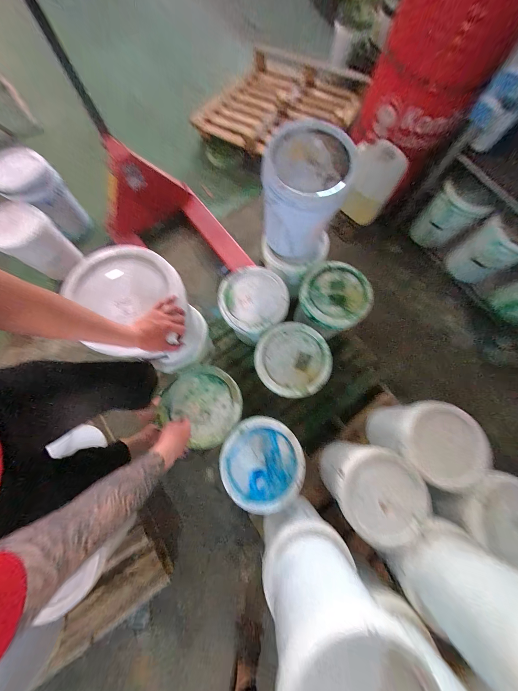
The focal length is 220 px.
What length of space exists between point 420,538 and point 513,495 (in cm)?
43.0

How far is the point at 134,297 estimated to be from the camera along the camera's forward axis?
625 mm

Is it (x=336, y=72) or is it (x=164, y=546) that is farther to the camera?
(x=336, y=72)

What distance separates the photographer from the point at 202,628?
3.513 ft

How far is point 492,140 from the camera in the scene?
106.5 centimetres

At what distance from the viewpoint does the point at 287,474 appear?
0.802 meters

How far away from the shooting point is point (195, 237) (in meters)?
1.647

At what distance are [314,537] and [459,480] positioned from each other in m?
0.565

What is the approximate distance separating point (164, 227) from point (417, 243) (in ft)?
6.034

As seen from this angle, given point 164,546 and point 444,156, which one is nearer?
point 164,546

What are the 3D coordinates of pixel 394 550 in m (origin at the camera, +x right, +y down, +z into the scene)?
(0.453, 0.683, 0.730)

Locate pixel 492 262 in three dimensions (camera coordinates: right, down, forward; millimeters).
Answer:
(1413, -505, 1325)

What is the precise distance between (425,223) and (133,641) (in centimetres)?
285.6

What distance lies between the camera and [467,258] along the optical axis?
1.403 m

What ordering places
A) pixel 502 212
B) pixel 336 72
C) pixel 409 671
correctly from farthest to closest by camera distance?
pixel 336 72, pixel 502 212, pixel 409 671

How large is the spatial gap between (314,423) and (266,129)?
2189 mm

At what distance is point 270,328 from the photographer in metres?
0.941

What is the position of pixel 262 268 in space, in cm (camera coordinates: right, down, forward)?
(1.7, -36.6, 104.1)

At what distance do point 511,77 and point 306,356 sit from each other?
136.5cm

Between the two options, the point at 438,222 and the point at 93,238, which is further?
the point at 93,238

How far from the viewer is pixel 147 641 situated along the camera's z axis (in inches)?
41.78

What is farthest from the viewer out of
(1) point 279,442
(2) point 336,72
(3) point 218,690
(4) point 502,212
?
(2) point 336,72

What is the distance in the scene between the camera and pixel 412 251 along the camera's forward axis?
5.310 ft
